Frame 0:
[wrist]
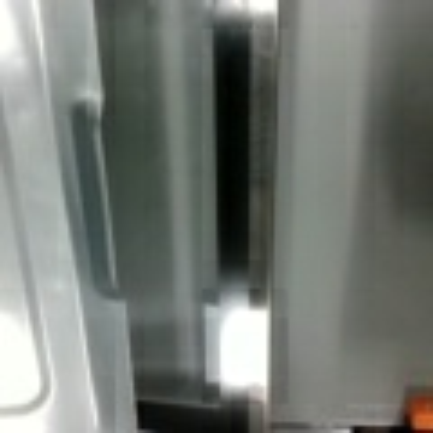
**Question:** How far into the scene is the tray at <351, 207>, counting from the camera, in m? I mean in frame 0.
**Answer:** Around 0.323 m.

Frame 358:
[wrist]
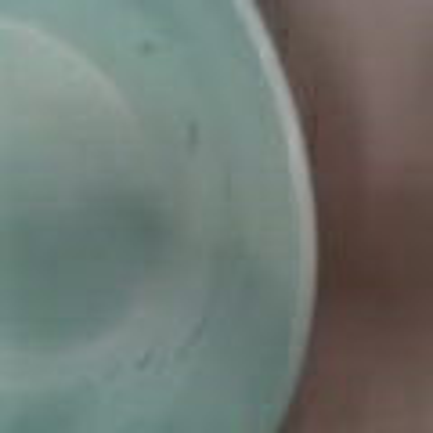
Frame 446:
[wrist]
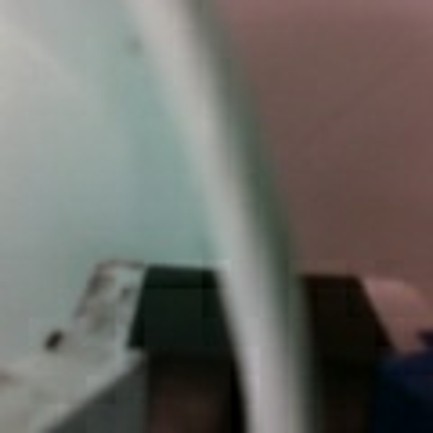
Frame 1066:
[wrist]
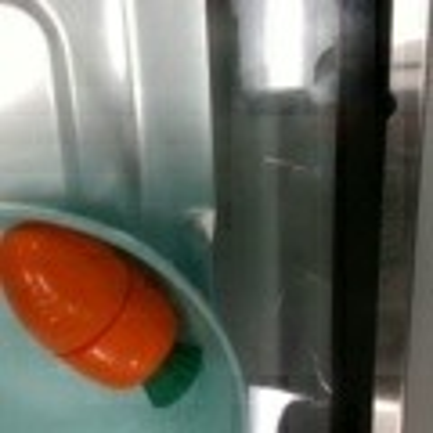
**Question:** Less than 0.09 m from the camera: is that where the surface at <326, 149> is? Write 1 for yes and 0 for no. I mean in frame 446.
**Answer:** 0

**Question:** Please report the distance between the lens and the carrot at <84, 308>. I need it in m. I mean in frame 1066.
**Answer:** Around 0.152 m.

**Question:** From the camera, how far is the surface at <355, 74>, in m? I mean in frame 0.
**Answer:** Estimated at 0.292 m.

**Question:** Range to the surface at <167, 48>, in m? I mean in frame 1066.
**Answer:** Roughly 0.173 m from the viewpoint.

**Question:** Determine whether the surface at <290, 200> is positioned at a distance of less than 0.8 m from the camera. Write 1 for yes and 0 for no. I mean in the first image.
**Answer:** 1

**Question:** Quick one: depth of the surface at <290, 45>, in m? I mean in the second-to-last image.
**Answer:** About 0.129 m.

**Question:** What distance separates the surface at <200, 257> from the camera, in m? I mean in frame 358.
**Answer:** The camera is 0.109 m from the surface at <200, 257>.

